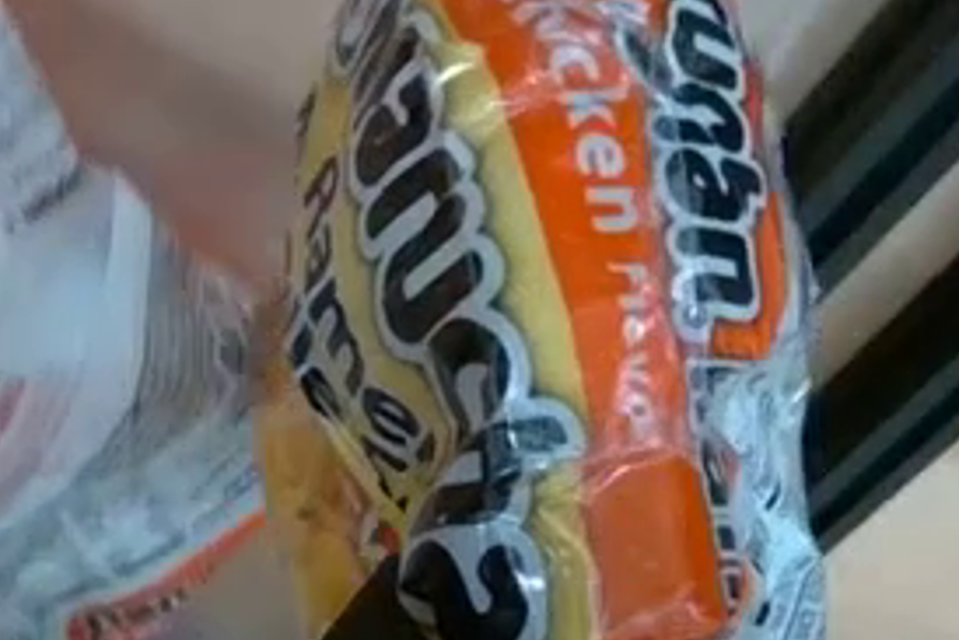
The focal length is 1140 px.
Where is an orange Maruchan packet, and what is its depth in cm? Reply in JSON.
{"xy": [530, 428], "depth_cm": 8.3}
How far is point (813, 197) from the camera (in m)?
0.206
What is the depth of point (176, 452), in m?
0.166
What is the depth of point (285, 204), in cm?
21.1
